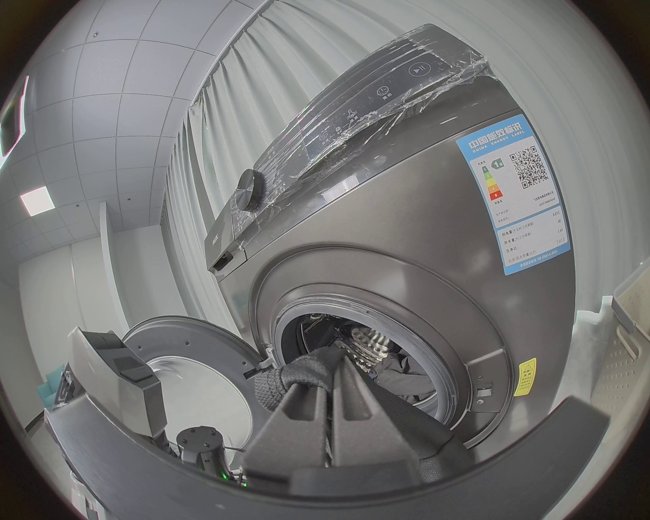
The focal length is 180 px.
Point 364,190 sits 0.146 m from the camera.
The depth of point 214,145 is 1.104 m.
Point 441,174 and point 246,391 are 0.477 m apart.
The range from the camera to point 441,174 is 0.109 m.
